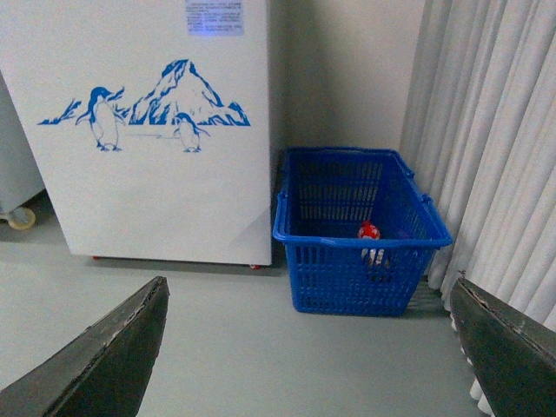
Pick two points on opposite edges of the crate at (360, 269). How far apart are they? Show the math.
Real size ≈ 33.1 cm
Opposite edges: (273, 227), (450, 236)
Apparent size = √((450 - 273)² + (236 - 227)²) = 177 px
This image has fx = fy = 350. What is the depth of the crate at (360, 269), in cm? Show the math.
Distance = focal length × real size / apparent size = 350 × 33.1 / 177 = 65.5 cm
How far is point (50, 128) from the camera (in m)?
0.711
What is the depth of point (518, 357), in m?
0.077
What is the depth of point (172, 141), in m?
0.713
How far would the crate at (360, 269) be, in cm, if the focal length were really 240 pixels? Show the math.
Distance = focal length × real size / apparent size = 240 × 33.1 / 177 = 44.9 cm
